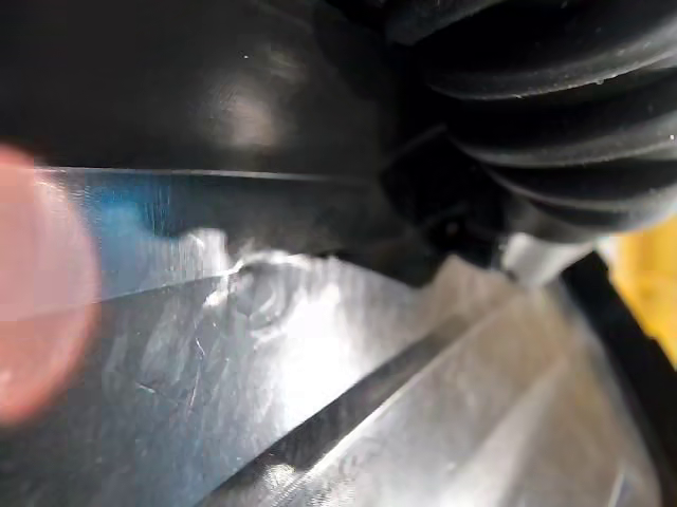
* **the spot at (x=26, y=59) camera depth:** 3.9 cm.
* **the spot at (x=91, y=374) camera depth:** 4.2 cm.
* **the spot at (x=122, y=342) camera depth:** 4.5 cm.
